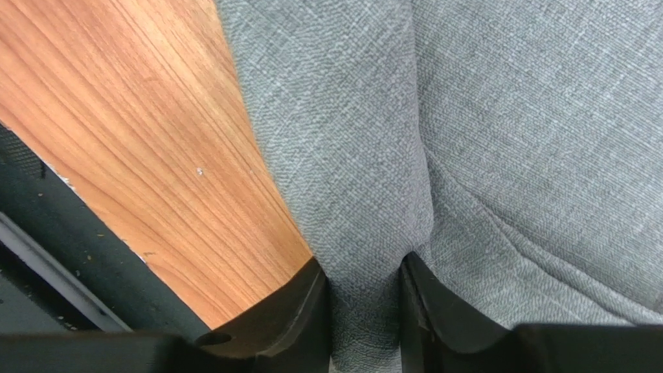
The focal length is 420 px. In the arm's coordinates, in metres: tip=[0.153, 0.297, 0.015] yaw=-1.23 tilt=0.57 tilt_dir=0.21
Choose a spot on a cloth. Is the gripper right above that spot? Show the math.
Cloth: pixel (521, 128)
Spot straight below the gripper: (363, 260)
Error right in the image ≈ 0.054 m
Error up in the image ≈ 0.045 m
Image right, in the arm's axes = (cos(yaw), sin(yaw)) = (cos(-1.23), sin(-1.23)) = (0.334, -0.942)
Image up, in the arm's axes = (-sin(yaw), cos(yaw)) = (0.942, 0.334)
Move = error right · image right + error up · image up = 0.054 · (0.334, -0.942) + 0.045 · (0.942, 0.334) = (0.060, -0.036) m
Goal = tip + move = (0.153, 0.297) + (0.060, -0.036) = (0.213, 0.261) m
Length of the move = √(0.060² + (-0.036)²) = 0.070 m
Lined up (within 0.02 m)? 0.070 ≥ 0.02, so no
